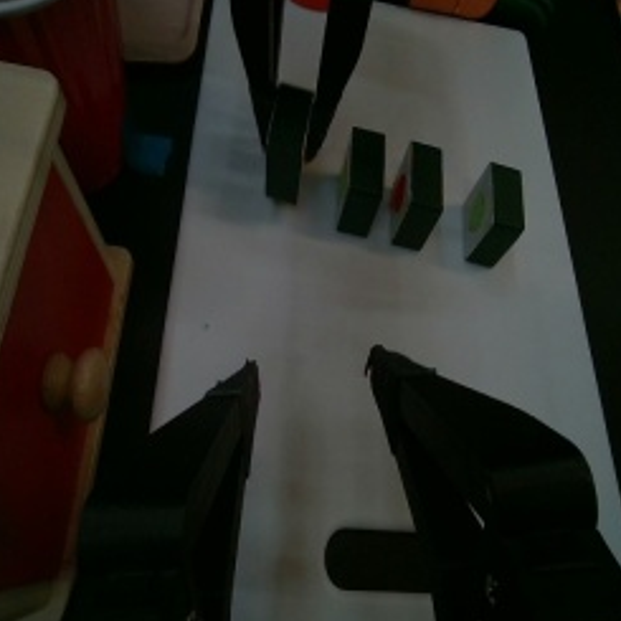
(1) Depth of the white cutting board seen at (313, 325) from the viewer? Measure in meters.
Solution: Maybe 0.225 m.
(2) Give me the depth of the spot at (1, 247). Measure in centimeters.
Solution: About 11.5 cm.
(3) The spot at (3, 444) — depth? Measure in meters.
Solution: About 0.127 m.
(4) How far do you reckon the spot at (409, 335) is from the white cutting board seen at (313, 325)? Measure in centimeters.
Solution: The distance is about 5.7 cm.
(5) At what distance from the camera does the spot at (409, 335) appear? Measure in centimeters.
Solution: Depth: 23.0 cm.
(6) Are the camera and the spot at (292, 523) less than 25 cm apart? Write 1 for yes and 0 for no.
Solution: 1
